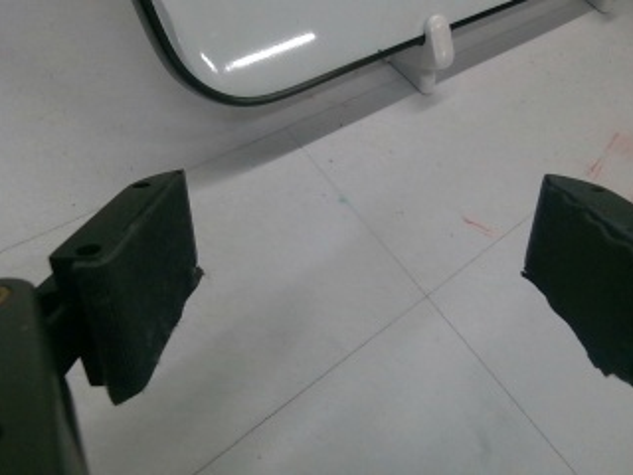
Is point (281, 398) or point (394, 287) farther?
point (394, 287)

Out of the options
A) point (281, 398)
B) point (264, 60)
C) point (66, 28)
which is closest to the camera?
point (281, 398)

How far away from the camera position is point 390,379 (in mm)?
142

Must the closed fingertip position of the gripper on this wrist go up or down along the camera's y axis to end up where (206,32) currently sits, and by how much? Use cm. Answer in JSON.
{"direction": "up", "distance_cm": 6.3}

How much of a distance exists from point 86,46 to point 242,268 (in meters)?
0.13

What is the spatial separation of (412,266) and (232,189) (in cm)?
7.6

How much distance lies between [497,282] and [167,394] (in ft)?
0.41

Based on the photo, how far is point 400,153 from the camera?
0.627 ft

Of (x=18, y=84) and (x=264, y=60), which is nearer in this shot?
(x=264, y=60)

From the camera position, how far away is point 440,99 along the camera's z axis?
21.1 centimetres

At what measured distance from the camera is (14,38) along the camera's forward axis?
19.2 cm

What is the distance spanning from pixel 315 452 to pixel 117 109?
153mm

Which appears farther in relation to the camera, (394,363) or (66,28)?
(66,28)

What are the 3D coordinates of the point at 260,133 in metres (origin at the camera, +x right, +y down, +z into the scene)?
(-0.024, -0.044, 0.185)

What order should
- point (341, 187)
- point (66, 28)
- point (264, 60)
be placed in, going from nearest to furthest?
point (264, 60) → point (341, 187) → point (66, 28)

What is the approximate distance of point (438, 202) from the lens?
0.18 meters

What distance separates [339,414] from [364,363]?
0.061 ft

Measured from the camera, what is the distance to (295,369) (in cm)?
14.0

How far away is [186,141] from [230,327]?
0.266 ft

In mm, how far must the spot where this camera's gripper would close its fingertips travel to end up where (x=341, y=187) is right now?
72

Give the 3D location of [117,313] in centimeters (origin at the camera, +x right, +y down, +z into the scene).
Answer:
(-3.2, 1.2, 7.0)

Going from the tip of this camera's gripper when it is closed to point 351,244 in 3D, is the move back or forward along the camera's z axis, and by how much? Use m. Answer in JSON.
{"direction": "forward", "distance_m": 0.058}

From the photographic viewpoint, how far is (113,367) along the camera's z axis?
7.3 centimetres

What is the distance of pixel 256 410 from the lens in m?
0.13

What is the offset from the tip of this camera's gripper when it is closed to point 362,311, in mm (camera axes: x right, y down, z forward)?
(7, 31, 45)

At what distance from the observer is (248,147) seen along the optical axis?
0.594 feet

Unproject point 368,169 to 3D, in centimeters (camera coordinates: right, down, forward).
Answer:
(2.3, -2.9, 18.4)
